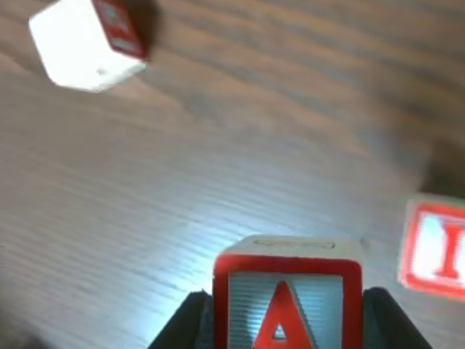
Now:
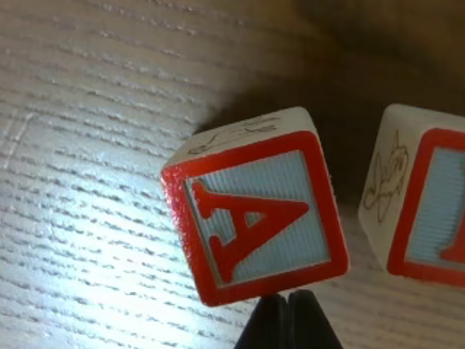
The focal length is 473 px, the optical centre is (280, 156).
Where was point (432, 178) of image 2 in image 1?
[425, 230]
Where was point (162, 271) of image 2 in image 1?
hidden
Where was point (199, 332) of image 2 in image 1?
hidden
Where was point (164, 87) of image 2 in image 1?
[288, 185]
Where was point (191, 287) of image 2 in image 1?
hidden
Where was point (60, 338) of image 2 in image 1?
hidden
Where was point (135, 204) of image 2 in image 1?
hidden
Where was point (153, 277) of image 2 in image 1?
hidden
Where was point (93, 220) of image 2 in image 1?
hidden
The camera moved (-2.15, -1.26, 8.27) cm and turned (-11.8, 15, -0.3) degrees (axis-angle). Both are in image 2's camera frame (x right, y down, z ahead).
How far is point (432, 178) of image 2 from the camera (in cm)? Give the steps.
Match in image 1: (425, 230)
Lens distortion: small
Without the rotation = (425, 230) rotated by (11.8, -15, 0.3) degrees = (296, 131)
Disparity in x = 296 - 432 = -136 px
Pixels from centre = 296 - 280 = 16 px
Depth = (focal length * move right - pixels from centre * move ahead) / disparity = (473 * (-2.15) - 16 * 8.27) / (-136) = (-1016.95 - 132.32) / (-136) = -1149.27 / (-136) = 8.5 cm
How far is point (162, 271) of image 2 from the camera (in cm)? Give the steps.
Match in image 1: hidden, so can't triangulate
Estimated depth ≈ 12.1 cm
